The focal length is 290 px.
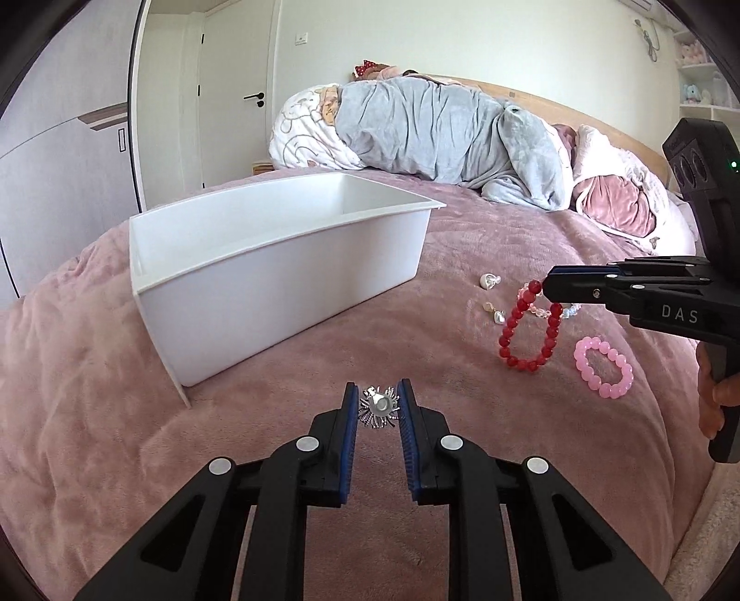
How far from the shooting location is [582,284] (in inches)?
5.16

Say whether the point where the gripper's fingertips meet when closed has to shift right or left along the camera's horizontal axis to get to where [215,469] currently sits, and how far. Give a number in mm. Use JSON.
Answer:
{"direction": "left", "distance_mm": 42}

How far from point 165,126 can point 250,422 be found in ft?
8.46

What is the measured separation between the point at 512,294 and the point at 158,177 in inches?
99.99

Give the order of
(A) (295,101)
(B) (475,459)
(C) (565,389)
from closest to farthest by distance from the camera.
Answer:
(B) (475,459) < (C) (565,389) < (A) (295,101)

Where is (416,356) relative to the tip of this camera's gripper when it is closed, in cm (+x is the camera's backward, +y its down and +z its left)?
(-8.4, -0.6, -3.3)

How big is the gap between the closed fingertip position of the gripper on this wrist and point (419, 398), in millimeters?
63

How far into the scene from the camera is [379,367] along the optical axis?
0.20 metres

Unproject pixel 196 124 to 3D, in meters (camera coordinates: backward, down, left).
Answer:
(-1.655, -1.669, 1.513)

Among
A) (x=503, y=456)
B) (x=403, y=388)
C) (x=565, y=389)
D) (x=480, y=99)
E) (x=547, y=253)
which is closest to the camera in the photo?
(x=403, y=388)

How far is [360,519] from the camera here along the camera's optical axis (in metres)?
0.12

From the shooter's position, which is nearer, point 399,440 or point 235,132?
point 399,440

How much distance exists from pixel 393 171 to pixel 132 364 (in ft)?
3.25

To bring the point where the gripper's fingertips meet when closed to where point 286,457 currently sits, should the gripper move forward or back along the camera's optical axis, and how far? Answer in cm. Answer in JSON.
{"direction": "back", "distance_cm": 6.2}

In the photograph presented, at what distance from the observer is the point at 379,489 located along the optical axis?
0.13 m

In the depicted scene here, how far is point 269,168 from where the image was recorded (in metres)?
1.31

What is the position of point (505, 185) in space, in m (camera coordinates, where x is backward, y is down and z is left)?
(-0.712, -0.396, -0.393)

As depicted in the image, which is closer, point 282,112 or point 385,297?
point 385,297

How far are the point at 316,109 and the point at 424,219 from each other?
843 mm

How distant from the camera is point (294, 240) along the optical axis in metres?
0.18

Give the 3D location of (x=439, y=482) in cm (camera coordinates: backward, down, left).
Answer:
(-6.3, 4.2, -1.7)

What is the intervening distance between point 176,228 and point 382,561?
33.2 centimetres

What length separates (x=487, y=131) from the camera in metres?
0.73

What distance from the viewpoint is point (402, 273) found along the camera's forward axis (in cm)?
30.9

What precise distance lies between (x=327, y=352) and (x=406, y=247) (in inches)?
5.59

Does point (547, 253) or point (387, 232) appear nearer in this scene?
point (387, 232)

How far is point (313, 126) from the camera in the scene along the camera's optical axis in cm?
79.6
